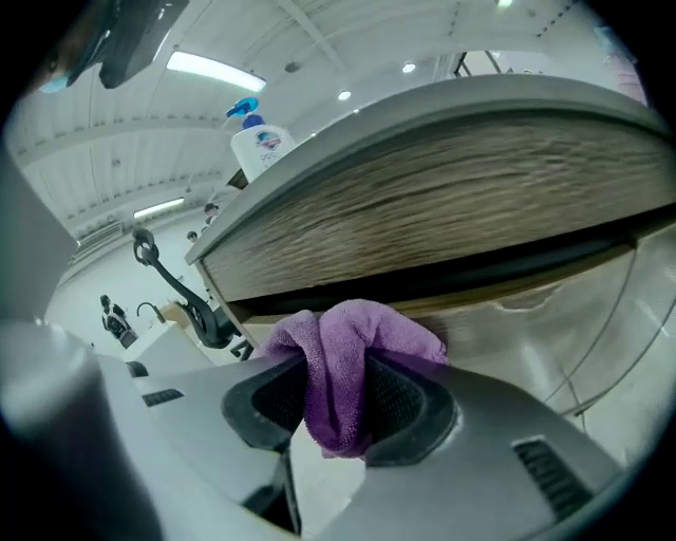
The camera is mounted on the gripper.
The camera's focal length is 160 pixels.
Prompt: how far away is the spot at <203, 332> from the camera in this shot
[centimetres]
Response: around 72.3 cm

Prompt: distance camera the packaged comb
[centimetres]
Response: not visible

Prompt: Point to a spray bottle.
Response: <258, 140>

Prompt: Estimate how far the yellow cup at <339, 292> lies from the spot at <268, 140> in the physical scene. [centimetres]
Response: no yellow cup in view

